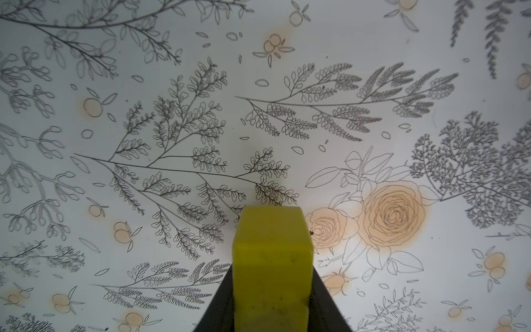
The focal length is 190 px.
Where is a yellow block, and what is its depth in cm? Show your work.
Location: (268, 264)
Edges: (233, 269), (312, 269)
Span in the image = 312 - 233 = 79 px
Real span: about 3.0 cm
Distance from the camera = focal length * real span / span in the image = 190 * 3.0 / 79 = 7.2 cm
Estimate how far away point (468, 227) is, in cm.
11.4
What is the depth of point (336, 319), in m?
0.062
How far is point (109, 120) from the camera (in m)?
0.097
